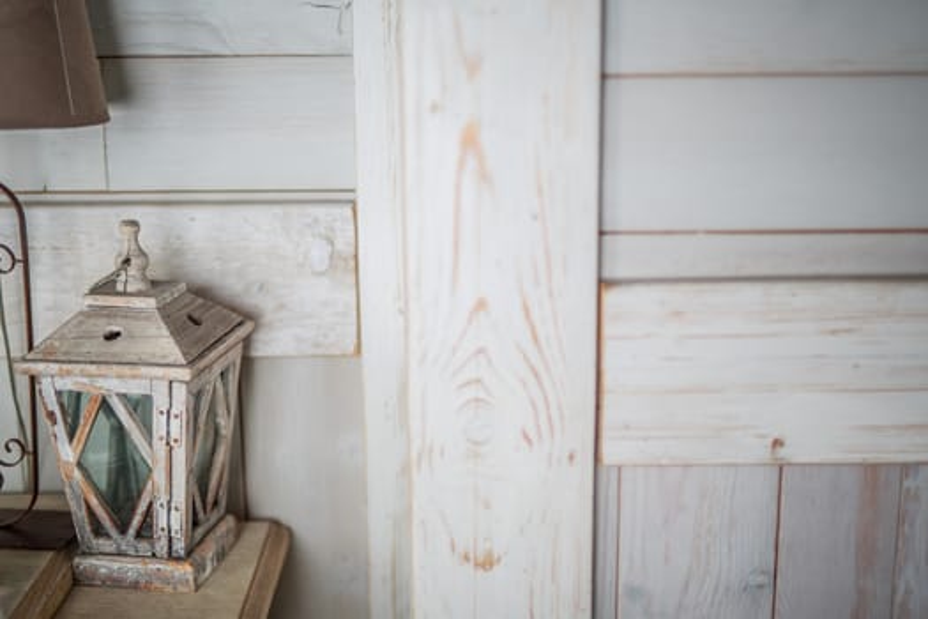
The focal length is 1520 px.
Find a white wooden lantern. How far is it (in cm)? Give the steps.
Pixel: (144, 427)
Opposite edges: (133, 221), (151, 586)
Size in pixels = √((151 - 133)² + (586 - 221)²) = 365 px
Physical size ≈ 33.9 cm
Distance from the camera = focal length · physical size / size in pixels = 1520 · 33.9 / 365 = 141.2 cm
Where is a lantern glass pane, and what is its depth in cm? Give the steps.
Pixel: (112, 448)
Opposite edges: (98, 397), (144, 534)
Size in pixels = √((144 - 98)² + (534 - 397)²) = 145 px
Physical size ≈ 13.6 cm
Distance from the camera = focal length · physical size / size in pixels = 1520 · 13.6 / 145 = 142.6 cm
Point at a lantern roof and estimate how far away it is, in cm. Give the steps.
Pixel: (136, 322)
Opposite edges: (18, 363), (250, 320)
Size in pixels = √((250 - 18)² + (363 - 320)²) = 236 px
Physical size ≈ 21.7 cm
Distance from the camera = focal length · physical size / size in pixels = 1520 · 21.7 / 236 = 139.8 cm
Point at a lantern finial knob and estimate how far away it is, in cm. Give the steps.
Pixel: (131, 260)
Opposite edges: (128, 220), (135, 290)
Size in pixels = √((135 - 128)² + (290 - 220)²) = 70 px
Physical size ≈ 6.6 cm
Distance from the camera = focal length · physical size / size in pixels = 1520 · 6.6 / 70 = 143.3 cm
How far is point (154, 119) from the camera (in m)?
1.522
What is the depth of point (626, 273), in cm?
145.5
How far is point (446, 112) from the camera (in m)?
1.415
